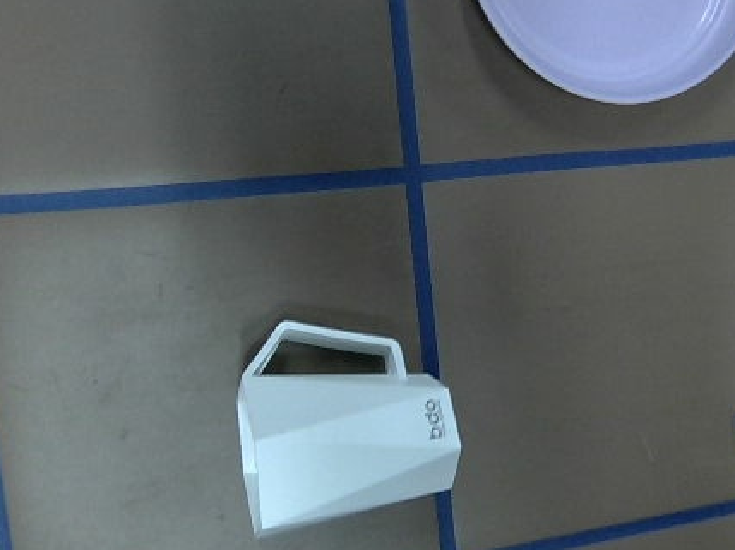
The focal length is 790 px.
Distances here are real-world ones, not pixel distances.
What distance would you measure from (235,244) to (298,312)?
0.169ft

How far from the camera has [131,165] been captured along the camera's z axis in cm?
43.2

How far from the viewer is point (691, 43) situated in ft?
1.566

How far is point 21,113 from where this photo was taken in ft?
1.380

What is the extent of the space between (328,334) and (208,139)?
124mm

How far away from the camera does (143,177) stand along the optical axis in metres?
0.433

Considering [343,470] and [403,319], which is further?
[403,319]

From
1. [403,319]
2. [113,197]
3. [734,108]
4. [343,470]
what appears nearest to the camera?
[343,470]

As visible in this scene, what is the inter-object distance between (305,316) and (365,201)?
74mm

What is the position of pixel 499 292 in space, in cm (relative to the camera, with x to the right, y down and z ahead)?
(8.0, 1.0, 47.3)

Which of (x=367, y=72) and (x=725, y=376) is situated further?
(x=725, y=376)

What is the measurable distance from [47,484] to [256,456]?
0.132 metres

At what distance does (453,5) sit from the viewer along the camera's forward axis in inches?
18.00

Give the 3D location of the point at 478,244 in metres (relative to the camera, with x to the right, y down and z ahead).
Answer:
(0.066, -0.018, 0.469)

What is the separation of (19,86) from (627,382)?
38.6 centimetres

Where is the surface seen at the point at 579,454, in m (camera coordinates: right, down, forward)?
(0.134, 0.114, 0.490)

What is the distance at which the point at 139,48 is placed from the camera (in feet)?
1.407

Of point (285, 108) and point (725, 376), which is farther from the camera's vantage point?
point (725, 376)

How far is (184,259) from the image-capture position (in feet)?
1.441

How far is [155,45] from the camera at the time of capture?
0.430 metres

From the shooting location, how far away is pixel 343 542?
1.524 feet

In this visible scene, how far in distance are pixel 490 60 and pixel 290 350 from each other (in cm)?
20.5

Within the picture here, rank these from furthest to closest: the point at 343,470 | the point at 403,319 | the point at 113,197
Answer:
1. the point at 403,319
2. the point at 113,197
3. the point at 343,470
